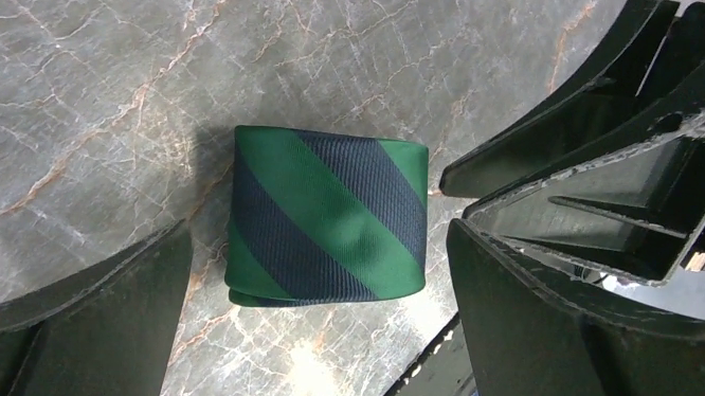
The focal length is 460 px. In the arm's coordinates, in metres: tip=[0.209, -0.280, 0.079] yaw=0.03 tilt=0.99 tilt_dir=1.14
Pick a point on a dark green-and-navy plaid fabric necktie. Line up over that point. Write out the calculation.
Dark green-and-navy plaid fabric necktie: pixel (328, 209)
Where the gripper would land: (283, 221)
Error right in the image ≈ 0.014 m
Error up in the image ≈ 0.004 m
Image right, in the arm's axes = (cos(yaw), sin(yaw)) = (cos(0.03), sin(0.03)) = (1.000, 0.030)
Image up, in the arm's axes = (-sin(yaw), cos(yaw)) = (-0.030, 1.000)
Move = error right × image right + error up × image up = 0.014 × (1.000, 0.030) + 0.004 × (-0.030, 1.000) = (0.014, 0.004) m
New position = tip + move = (0.209, -0.280) + (0.014, 0.004) = (0.223, -0.276) m
Length of the move = √(0.014² + 0.004²) = 0.015 m
Already lined up (within 0.02 m)? 0.015 < 0.02, so yes
